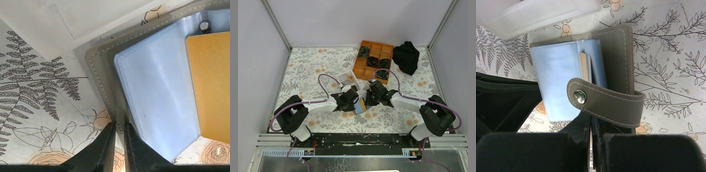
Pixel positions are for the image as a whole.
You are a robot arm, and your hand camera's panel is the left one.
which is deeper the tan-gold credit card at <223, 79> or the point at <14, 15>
The tan-gold credit card at <223, 79>.
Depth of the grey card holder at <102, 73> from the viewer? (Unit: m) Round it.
0.13 metres.
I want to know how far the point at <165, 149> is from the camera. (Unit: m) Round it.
0.15 metres.
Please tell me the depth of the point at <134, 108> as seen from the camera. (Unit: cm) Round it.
13 centimetres.
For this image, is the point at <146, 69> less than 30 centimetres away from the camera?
Yes.
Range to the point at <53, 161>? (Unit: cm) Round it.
15 centimetres.
